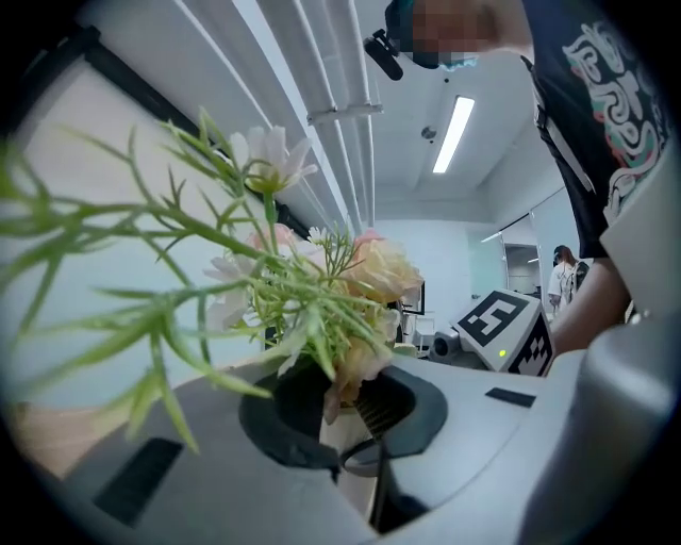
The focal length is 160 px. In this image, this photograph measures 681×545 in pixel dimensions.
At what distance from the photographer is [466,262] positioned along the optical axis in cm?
254.7

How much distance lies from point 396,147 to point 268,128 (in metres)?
2.253

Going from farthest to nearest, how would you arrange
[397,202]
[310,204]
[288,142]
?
[397,202] → [310,204] → [288,142]

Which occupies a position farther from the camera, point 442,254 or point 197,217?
point 442,254

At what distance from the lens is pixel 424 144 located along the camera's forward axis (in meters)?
1.942

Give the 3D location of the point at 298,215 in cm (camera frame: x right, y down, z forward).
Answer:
(-39.8, -52.8, 149.5)

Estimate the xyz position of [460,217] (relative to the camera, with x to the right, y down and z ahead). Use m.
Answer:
(2.435, -1.048, 2.707)

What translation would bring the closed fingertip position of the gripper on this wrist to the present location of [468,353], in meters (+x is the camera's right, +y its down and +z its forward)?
(0.117, 0.028, 0.009)

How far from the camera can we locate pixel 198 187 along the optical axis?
616 mm

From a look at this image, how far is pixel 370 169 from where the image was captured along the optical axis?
1121 mm

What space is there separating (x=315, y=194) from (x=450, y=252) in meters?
2.630

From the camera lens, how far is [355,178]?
2.709 meters

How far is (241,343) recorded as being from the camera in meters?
0.941

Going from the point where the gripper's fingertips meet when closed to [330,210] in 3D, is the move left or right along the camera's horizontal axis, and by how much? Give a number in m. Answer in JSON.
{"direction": "left", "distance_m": 0.111}

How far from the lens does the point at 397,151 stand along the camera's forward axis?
217.8cm

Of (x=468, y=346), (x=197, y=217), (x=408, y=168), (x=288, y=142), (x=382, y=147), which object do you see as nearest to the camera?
(x=468, y=346)

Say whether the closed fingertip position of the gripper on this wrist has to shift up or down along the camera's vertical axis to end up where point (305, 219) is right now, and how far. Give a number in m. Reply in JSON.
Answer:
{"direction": "up", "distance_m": 0.563}

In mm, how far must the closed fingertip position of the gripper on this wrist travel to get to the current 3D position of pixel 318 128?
1108

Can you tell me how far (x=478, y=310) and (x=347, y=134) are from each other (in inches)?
100.37

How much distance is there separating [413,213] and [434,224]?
1.542 ft

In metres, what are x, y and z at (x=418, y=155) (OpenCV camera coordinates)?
(1.325, -1.902, 2.192)

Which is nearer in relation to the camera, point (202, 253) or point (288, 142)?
point (202, 253)

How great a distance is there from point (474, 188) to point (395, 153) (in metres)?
2.079

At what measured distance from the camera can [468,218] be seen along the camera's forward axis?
2663 millimetres

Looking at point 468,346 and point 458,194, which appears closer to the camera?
point 468,346

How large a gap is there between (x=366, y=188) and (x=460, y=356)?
4.912ft

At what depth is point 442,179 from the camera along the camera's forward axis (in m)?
2.633
